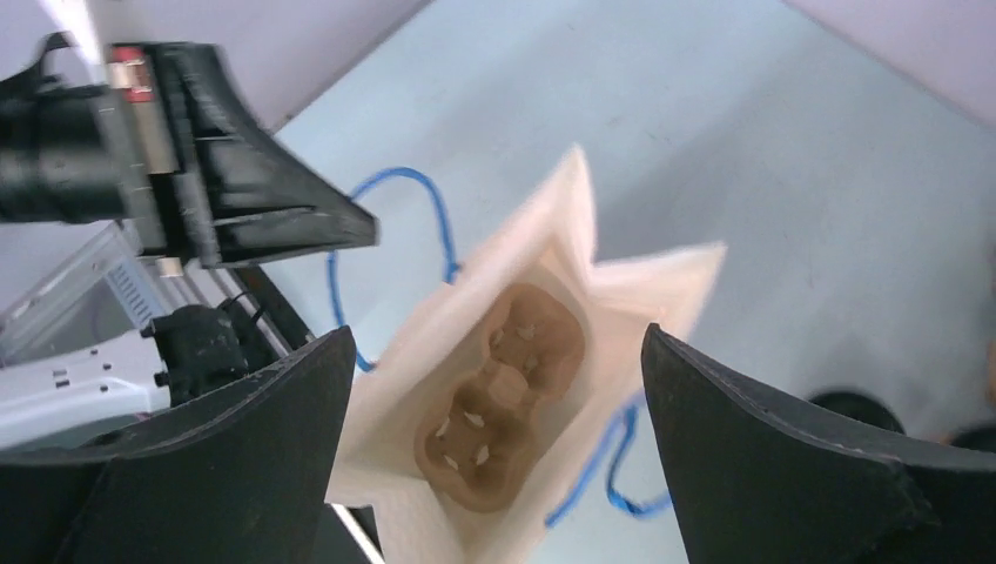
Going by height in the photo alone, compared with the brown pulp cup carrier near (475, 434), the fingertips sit higher.
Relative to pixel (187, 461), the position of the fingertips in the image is higher.
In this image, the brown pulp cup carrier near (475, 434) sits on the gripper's left.
